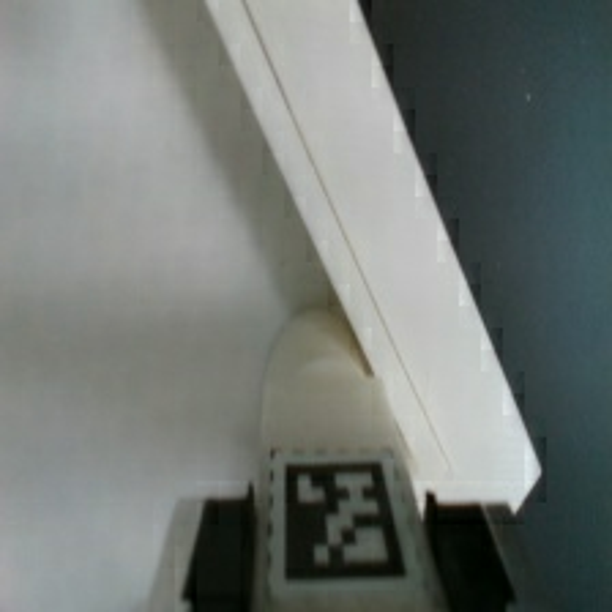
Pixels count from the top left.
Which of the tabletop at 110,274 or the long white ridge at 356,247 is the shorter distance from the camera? The long white ridge.
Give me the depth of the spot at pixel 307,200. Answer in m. 0.106 meters.
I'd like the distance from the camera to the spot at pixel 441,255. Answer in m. 0.112 meters.
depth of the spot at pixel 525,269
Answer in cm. 14.8 centimeters.
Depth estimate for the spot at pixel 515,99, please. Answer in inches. 5.5 inches.
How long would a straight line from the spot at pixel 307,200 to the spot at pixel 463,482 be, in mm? 64 millimeters.
